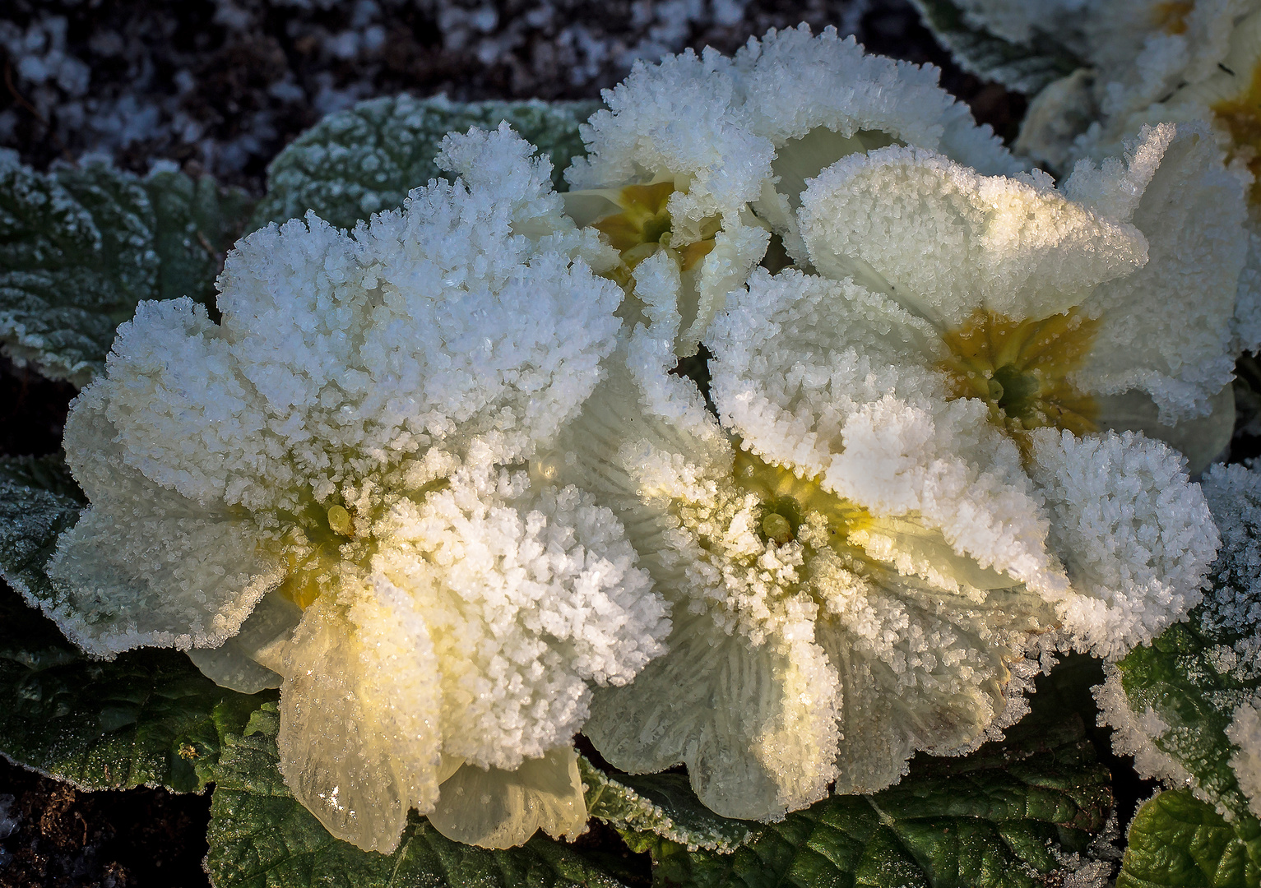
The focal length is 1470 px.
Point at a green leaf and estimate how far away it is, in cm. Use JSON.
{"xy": [323, 859], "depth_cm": 8.5}
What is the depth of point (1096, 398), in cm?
9.5
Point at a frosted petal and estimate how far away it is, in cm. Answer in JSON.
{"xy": [873, 417], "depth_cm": 8.0}
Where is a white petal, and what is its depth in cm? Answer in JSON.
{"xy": [958, 238], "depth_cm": 8.4}
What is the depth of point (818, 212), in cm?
8.4
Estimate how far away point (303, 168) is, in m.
0.108
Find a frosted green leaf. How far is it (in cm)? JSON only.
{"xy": [399, 153], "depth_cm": 10.8}
